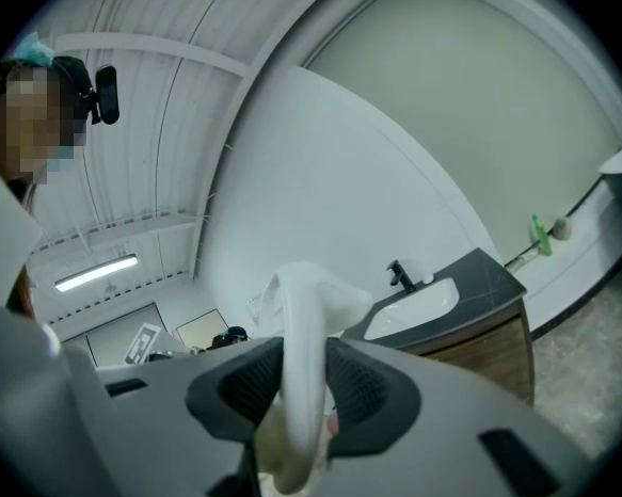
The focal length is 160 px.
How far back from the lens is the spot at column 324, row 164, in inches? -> 36.8
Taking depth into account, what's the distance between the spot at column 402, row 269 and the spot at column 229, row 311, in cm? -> 263.7
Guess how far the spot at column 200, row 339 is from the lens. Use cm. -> 232.7
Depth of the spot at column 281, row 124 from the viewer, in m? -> 1.041
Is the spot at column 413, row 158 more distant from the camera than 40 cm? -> Yep
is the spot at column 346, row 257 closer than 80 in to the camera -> Yep
